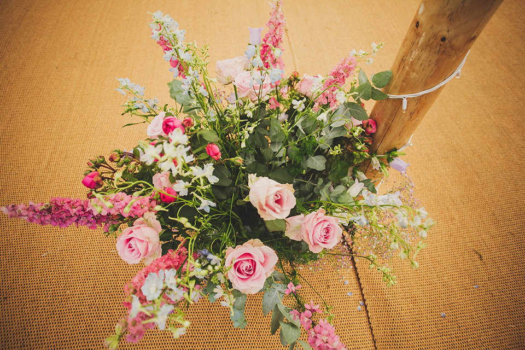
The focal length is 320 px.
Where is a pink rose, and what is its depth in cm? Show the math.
Pixel: (250, 266)
Edge pixels: (237, 290), (262, 242)
Apparent size = √((262 - 237)² + (290 - 242)²) = 54 px
Physical size ≈ 6.4 cm
Depth = focal length · physical size / apparent size = 320 · 6.4 / 54 = 37.9 cm
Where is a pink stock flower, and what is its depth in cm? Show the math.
Pixel: (335, 82)
Edge pixels: (316, 111), (353, 56)
Apparent size = √((353 - 316)² + (111 - 56)²) = 66 px
Physical size ≈ 9.8 cm
Depth = focal length · physical size / apparent size = 320 · 9.8 / 66 = 47.5 cm
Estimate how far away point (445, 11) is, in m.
0.385
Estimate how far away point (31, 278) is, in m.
0.635
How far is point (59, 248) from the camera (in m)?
0.666
